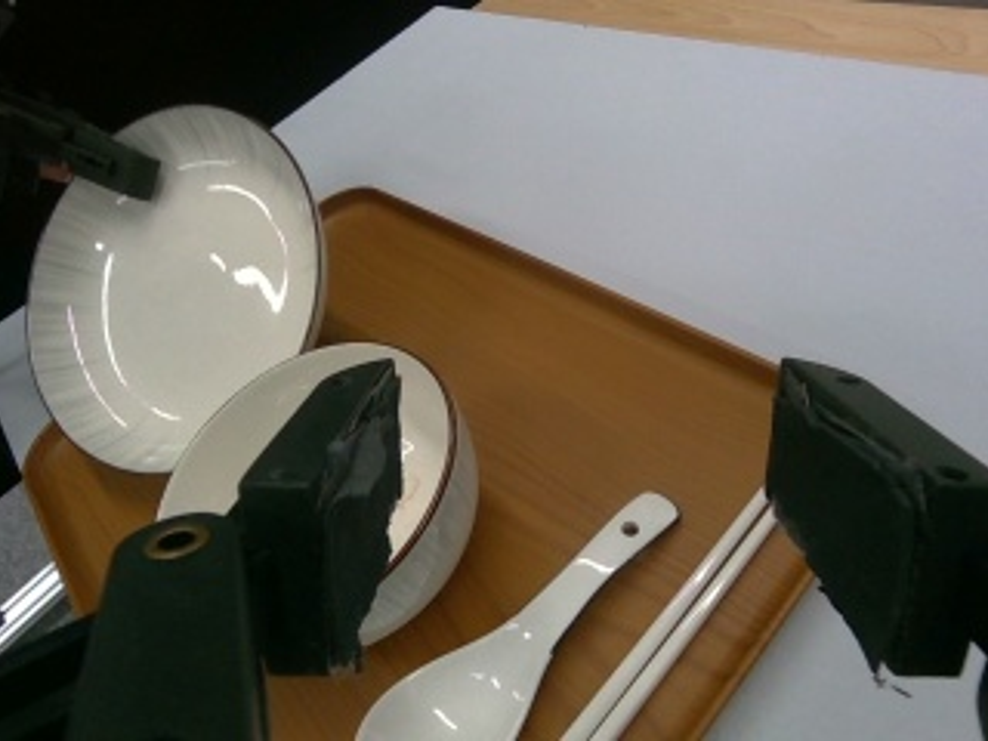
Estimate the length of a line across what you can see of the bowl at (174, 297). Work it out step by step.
True size ≈ 17.7 cm
Opposite edges: (42, 394), (294, 165)
Apparent size = √((294 - 42)² + (394 - 165)²) = 341 px
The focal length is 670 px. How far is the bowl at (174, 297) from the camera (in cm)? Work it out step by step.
Depth = focal length × true size / apparent size = 670 × 17.7 / 341 = 34.8 cm
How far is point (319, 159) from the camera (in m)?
0.521
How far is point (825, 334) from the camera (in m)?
0.280
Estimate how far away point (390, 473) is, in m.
0.091
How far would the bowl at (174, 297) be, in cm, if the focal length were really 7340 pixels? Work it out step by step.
Depth = focal length × true size / apparent size = 7340 × 17.7 / 341 = 381.0 cm
